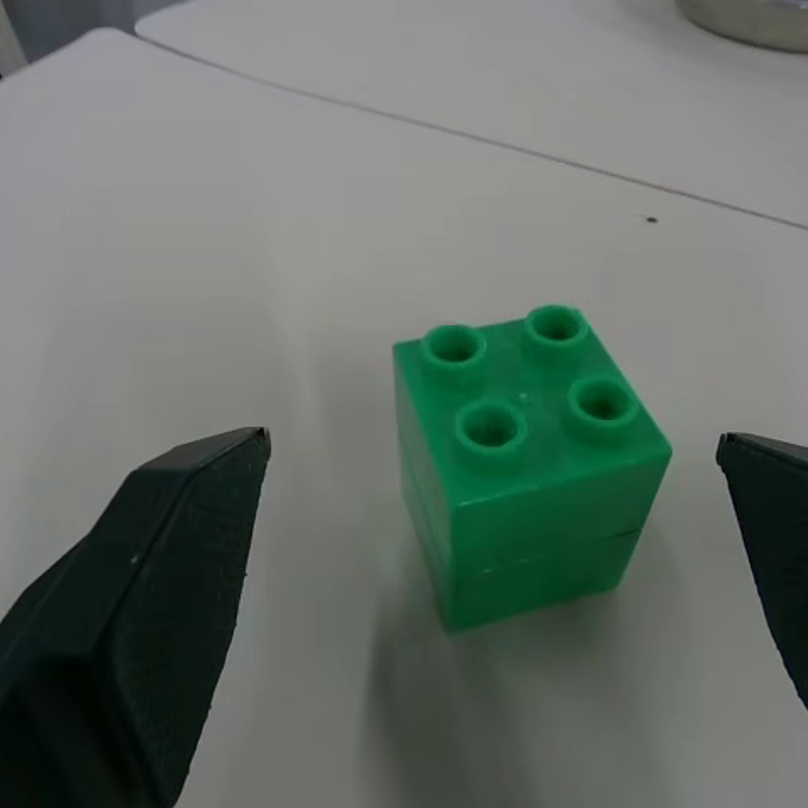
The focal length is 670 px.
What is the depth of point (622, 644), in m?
0.112
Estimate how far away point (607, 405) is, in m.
0.102
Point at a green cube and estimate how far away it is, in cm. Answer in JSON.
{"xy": [532, 453], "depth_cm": 9.6}
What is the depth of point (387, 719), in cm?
10.4
